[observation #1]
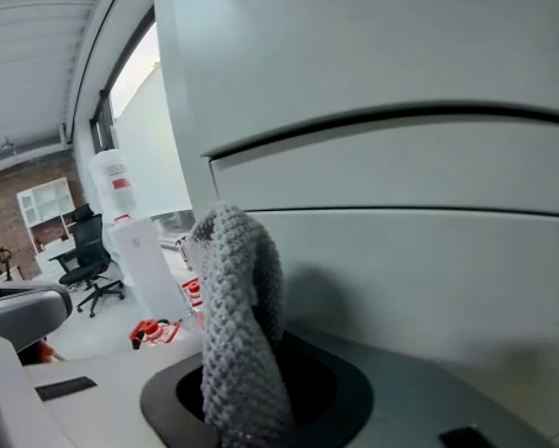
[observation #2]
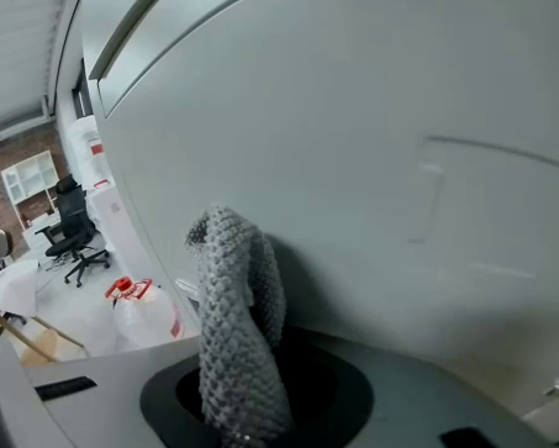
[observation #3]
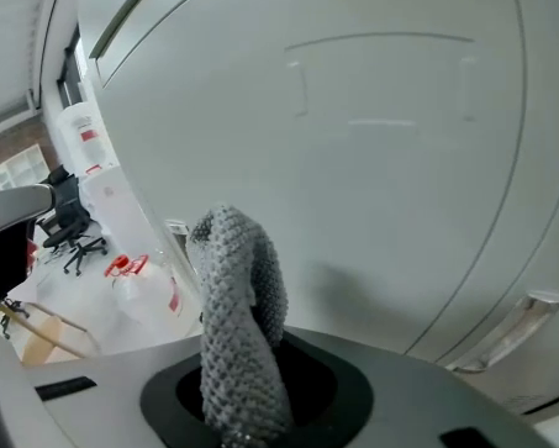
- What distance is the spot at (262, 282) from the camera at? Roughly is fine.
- 0.08 m
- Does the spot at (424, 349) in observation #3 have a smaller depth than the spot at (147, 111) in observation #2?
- nope
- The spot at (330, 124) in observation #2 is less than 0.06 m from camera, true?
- yep
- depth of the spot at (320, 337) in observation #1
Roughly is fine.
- 0.11 m
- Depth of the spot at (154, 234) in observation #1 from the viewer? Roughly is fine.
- 1.10 m
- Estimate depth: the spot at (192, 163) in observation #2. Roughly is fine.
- 0.07 m
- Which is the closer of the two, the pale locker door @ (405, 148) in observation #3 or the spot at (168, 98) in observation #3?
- the pale locker door @ (405, 148) in observation #3
